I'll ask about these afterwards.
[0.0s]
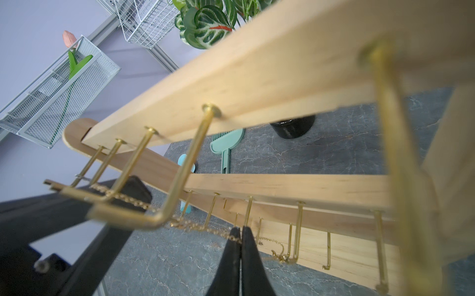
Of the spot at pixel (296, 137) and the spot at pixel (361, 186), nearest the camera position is the spot at pixel (361, 186).
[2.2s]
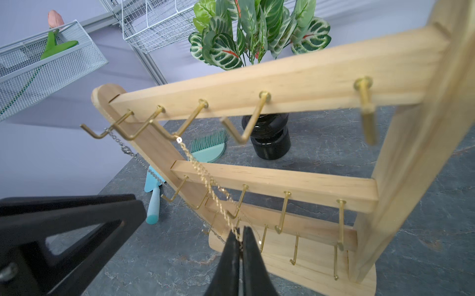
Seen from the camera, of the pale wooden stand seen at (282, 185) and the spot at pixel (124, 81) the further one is the spot at pixel (124, 81).
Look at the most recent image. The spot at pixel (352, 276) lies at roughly 0.198 meters from the camera.
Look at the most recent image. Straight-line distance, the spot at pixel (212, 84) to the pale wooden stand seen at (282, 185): 0.089 meters.
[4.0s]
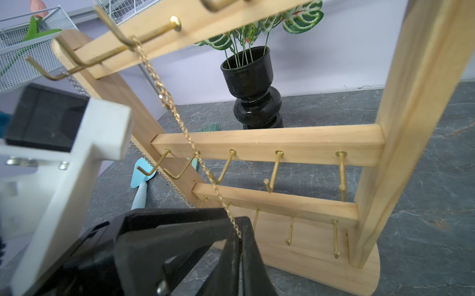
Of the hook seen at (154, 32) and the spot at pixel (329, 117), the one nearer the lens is the hook seen at (154, 32).
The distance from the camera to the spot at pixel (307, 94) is 0.500 meters.
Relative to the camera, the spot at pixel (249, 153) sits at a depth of 0.133 meters.
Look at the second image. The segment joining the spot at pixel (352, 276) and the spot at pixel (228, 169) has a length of 0.193 meters.
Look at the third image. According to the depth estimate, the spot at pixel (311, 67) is 0.457 meters from the camera.
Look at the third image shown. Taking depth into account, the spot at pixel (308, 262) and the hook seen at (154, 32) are 0.260 meters apart.
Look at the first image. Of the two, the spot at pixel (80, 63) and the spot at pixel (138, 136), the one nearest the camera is the spot at pixel (138, 136).
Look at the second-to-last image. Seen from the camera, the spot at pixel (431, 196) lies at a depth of 0.248 meters.
